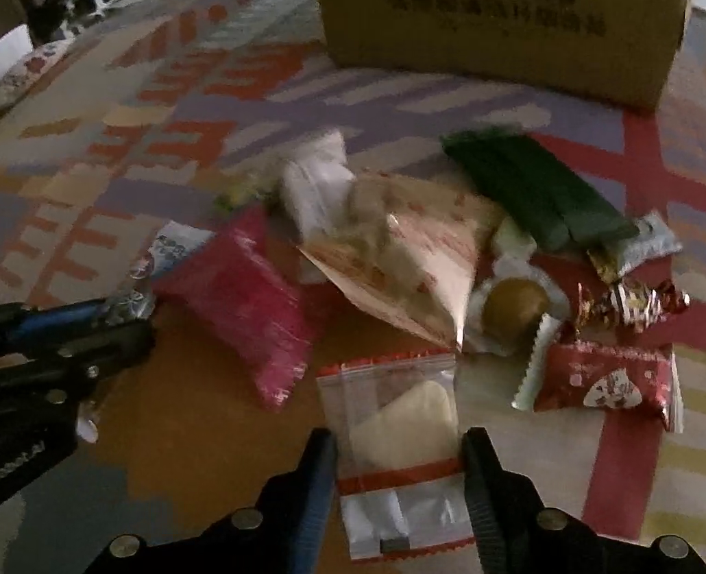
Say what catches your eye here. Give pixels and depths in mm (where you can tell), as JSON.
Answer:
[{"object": "clear packet", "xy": [398, 436]}, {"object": "red packet", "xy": [604, 385], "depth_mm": 118}, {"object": "beige bag", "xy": [413, 271], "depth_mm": 136}, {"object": "dark green pack", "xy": [530, 190], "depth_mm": 169}, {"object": "white wrapper", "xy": [317, 182], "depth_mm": 181}, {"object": "round gold sweet", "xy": [520, 302], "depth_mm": 144}]

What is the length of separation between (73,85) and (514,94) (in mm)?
585

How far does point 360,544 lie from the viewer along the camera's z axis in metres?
0.10

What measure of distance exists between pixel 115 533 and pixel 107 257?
0.15 m

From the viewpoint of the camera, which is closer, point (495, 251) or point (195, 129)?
point (495, 251)

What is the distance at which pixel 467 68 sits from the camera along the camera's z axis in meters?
0.24

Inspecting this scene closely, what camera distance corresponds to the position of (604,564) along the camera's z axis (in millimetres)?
53

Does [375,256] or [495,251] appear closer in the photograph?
[375,256]

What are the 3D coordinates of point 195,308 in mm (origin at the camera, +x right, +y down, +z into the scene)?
(-63, 8, 160)

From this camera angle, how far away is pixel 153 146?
0.28 m

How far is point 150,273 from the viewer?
172 millimetres

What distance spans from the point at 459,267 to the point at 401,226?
0.02 meters

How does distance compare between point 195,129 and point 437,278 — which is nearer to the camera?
point 437,278

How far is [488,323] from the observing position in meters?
0.15

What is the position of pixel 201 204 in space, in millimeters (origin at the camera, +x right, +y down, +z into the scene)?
(-86, -48, 227)

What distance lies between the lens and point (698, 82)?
0.766 feet

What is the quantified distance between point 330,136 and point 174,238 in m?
0.09

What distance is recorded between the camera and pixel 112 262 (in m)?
0.22
